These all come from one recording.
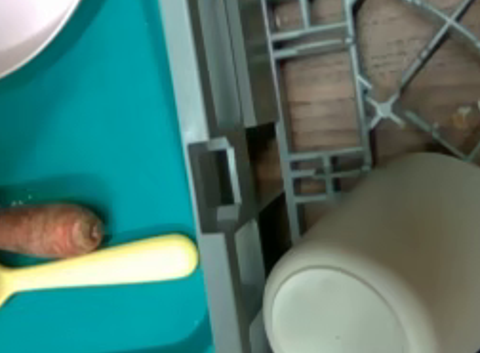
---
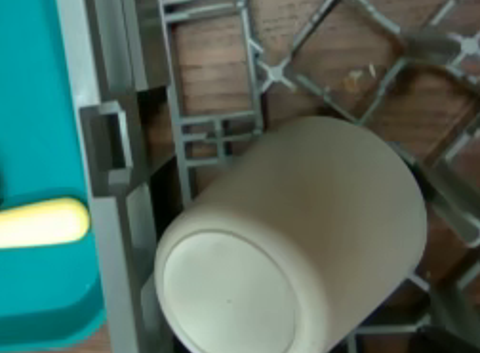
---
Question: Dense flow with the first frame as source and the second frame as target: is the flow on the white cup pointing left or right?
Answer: Left.

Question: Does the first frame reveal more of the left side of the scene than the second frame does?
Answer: Yes.

